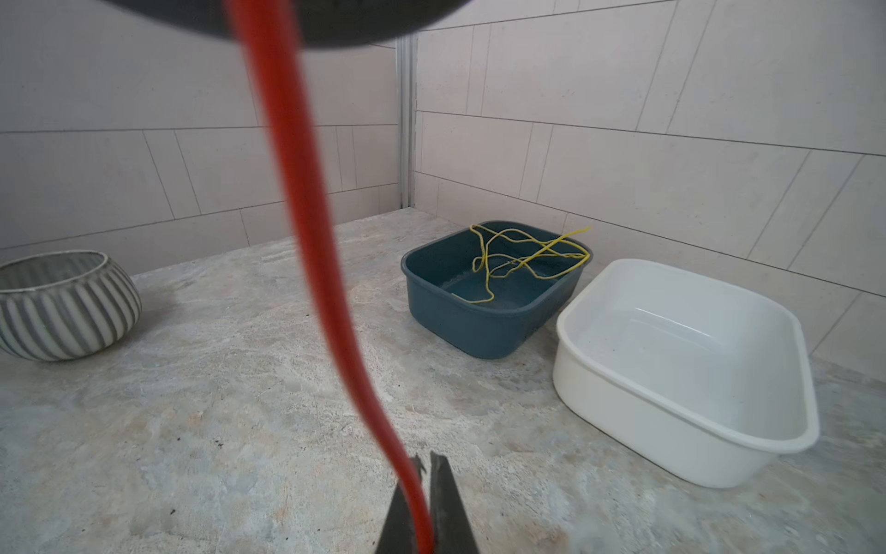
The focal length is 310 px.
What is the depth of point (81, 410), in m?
0.256
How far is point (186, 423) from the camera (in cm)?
25.1
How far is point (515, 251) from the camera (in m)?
0.479
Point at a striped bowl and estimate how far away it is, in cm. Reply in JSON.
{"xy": [69, 297], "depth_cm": 27.0}
